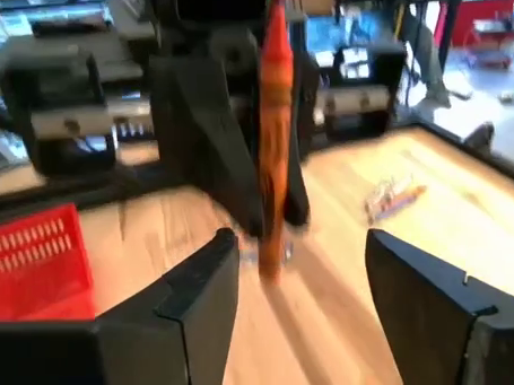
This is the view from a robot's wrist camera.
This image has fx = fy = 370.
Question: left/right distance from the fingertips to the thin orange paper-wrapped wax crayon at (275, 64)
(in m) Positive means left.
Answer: 0.010

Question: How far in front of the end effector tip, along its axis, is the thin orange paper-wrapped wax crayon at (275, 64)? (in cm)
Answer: 0.5

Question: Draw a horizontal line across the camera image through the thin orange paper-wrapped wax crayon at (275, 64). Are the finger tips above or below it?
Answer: below

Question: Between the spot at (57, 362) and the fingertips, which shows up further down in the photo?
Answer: the spot at (57, 362)

